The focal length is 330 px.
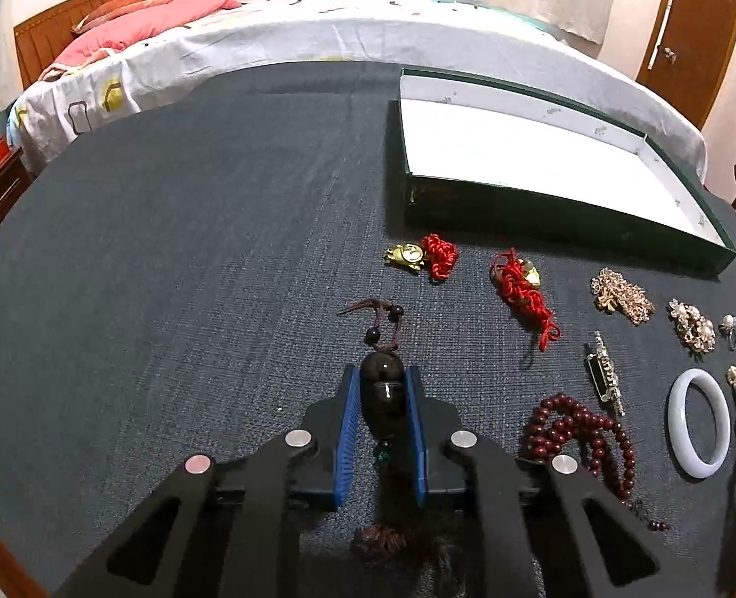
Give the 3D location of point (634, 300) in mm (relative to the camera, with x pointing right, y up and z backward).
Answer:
(165, -1, -154)

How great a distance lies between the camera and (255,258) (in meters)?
0.166

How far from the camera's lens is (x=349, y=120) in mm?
264

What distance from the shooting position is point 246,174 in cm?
21.1

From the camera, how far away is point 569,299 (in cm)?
15.8

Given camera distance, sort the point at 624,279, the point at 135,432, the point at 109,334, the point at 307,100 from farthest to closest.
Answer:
the point at 307,100
the point at 624,279
the point at 109,334
the point at 135,432

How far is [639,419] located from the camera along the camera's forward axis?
116mm

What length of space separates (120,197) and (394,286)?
23.4 cm

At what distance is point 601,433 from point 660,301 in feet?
0.415

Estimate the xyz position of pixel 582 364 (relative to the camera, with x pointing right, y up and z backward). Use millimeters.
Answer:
(106, -33, -135)

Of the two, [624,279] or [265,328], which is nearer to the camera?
[265,328]

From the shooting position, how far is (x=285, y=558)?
45mm

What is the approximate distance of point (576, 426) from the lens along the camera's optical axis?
112 mm

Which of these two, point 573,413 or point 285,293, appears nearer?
point 573,413

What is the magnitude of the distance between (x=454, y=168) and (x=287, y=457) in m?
0.215

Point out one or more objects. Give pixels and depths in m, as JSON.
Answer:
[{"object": "dark pendant", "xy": [381, 389], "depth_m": 0.116}]

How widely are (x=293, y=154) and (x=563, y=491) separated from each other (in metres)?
0.250

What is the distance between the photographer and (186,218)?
18.5 centimetres
